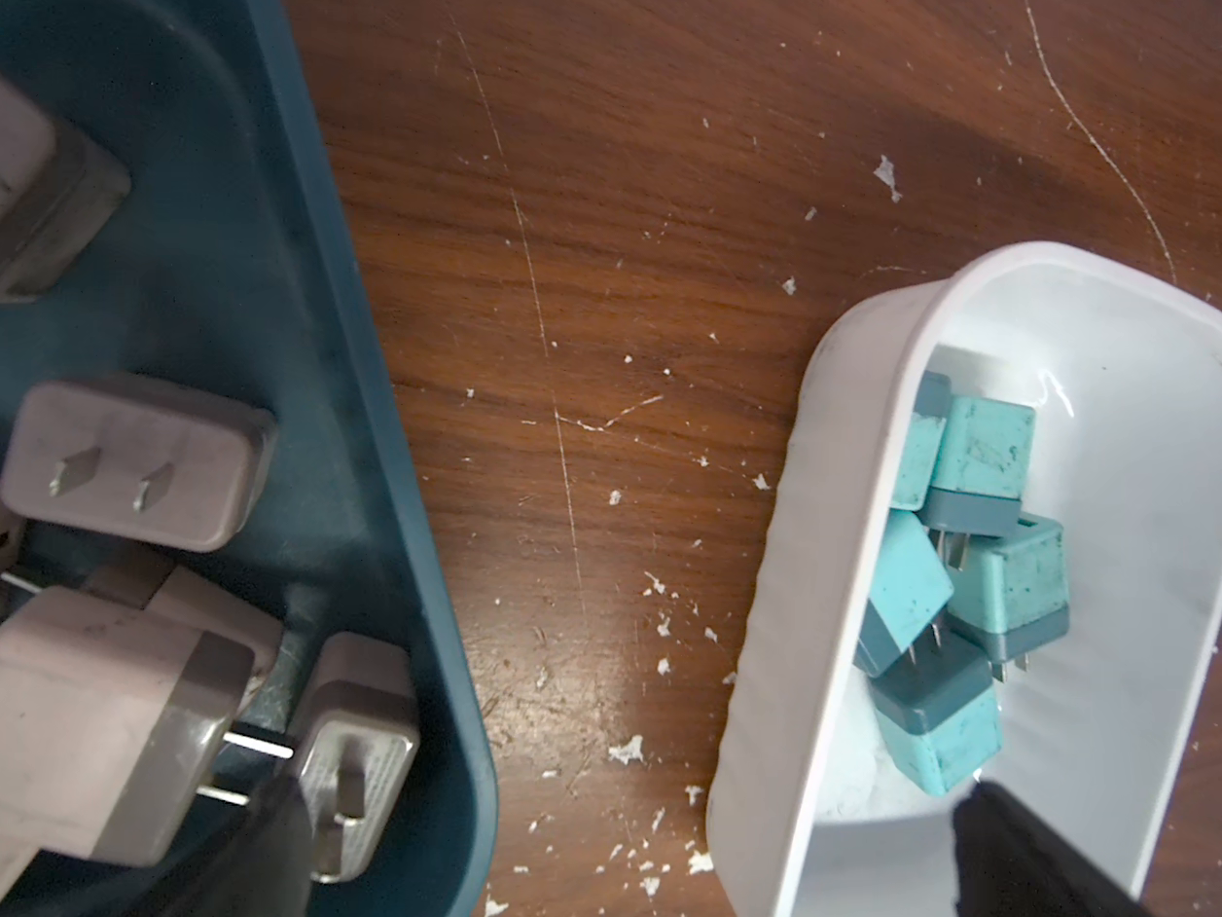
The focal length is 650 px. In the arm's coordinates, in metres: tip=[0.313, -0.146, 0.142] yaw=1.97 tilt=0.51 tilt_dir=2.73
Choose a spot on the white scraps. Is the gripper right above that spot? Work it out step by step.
White scraps: pixel (885, 176)
Spot straight below the gripper: (478, 516)
Offset right in the image ≈ 0.151 m
Offset up in the image ≈ 0.104 m
Image right, in the arm's axes = (cos(yaw), sin(yaw)) = (cos(1.97), sin(1.97)) = (-0.389, 0.921)
Image up, in the arm's axes = (-sin(yaw), cos(yaw)) = (-0.921, -0.389)
Move = offset right × image right + offset up × image up = 0.151 × (-0.389, 0.921) + 0.104 × (-0.921, -0.389) = (-0.155, 0.099) m
Goal = tip + move = (0.313, -0.146) + (-0.155, 0.099) = (0.158, -0.047) m
Distance to move = √((-0.155)² + 0.099²) = 0.184 m
Lined up (within 0.02 m)? 0.184 ≥ 0.02, so no
